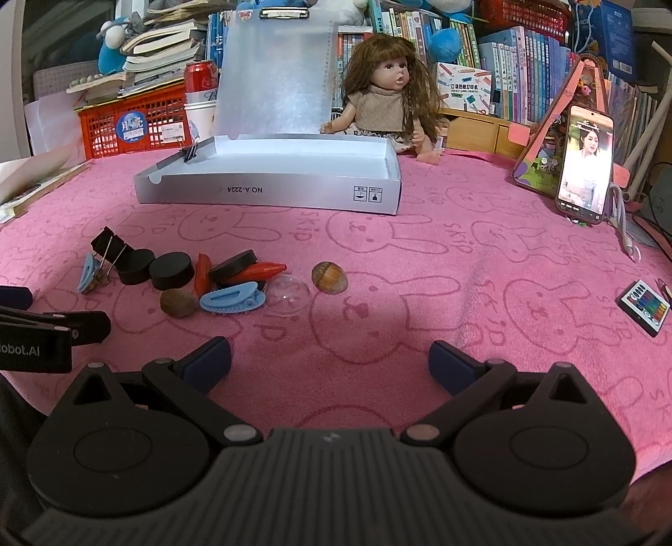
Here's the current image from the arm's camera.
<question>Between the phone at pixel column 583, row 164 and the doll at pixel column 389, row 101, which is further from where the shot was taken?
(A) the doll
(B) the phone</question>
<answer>(A) the doll</answer>
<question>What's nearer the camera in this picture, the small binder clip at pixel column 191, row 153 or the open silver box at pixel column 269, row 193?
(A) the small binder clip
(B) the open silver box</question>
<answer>(B) the open silver box</answer>
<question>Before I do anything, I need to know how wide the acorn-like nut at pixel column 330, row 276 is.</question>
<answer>2.4 centimeters</answer>
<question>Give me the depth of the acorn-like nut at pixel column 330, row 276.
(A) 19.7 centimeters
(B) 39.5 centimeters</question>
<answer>(A) 19.7 centimeters</answer>
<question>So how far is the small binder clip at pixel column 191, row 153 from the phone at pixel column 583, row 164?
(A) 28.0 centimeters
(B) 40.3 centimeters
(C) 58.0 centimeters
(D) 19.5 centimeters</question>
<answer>(C) 58.0 centimeters</answer>
